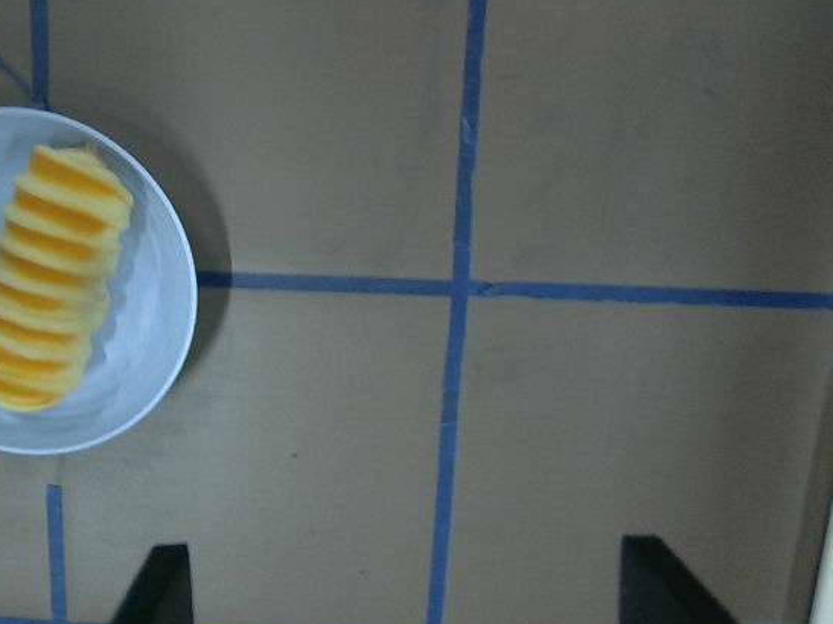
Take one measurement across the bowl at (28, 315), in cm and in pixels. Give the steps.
Physical size ≈ 19.8 cm
Opposite edges: (28, 110), (28, 454)
Size in pixels = 454 − 110 = 344 px
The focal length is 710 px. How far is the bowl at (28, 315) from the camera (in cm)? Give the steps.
Depth = focal length × physical size ÷ size in pixels = 710 × 19.8 ÷ 344 = 40.9 cm
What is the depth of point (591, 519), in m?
0.43
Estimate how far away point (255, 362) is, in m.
0.43
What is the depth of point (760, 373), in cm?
41.4
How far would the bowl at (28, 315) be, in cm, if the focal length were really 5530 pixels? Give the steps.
Depth = focal length × physical size ÷ size in pixels = 5530 × 19.8 ÷ 344 = 318.3 cm
